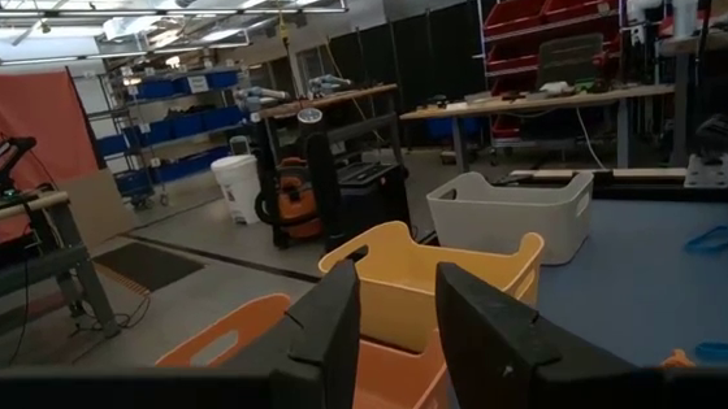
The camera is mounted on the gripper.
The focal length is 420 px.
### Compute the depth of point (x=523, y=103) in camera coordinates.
Point (x=523, y=103) sits 2652mm from the camera.

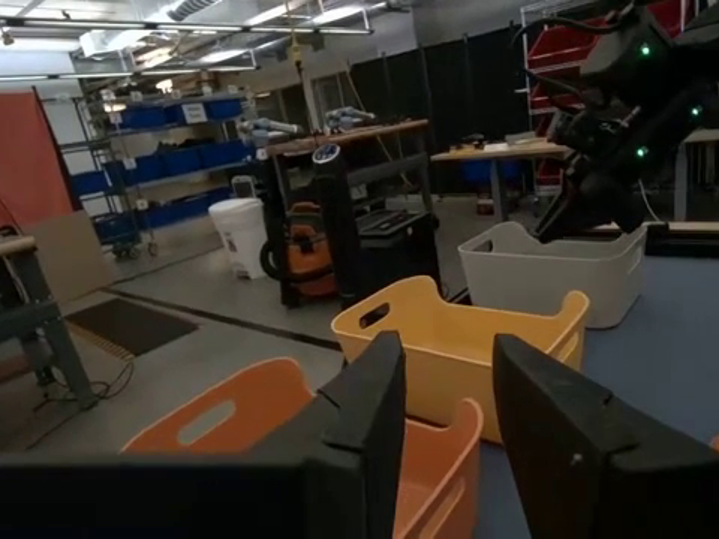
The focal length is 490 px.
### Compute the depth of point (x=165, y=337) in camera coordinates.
Point (x=165, y=337) sits 3089mm from the camera.

